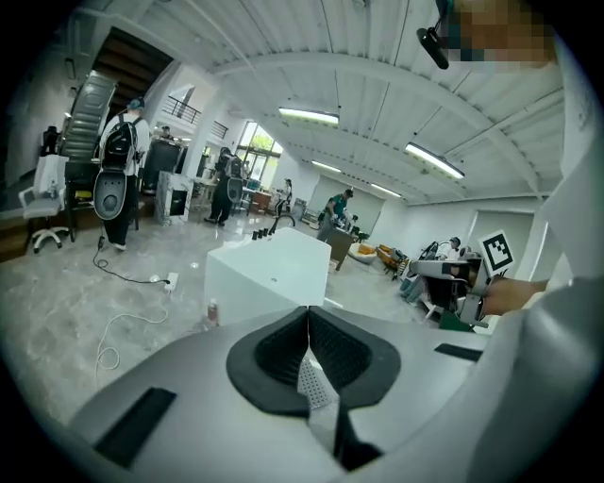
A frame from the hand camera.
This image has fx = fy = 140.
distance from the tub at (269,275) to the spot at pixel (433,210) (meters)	5.73
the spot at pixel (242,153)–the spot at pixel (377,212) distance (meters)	5.74
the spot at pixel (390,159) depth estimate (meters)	3.21
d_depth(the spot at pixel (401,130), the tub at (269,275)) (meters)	1.07
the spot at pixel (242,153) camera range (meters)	4.80
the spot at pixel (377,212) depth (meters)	5.14
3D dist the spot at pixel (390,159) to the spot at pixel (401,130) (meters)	1.43
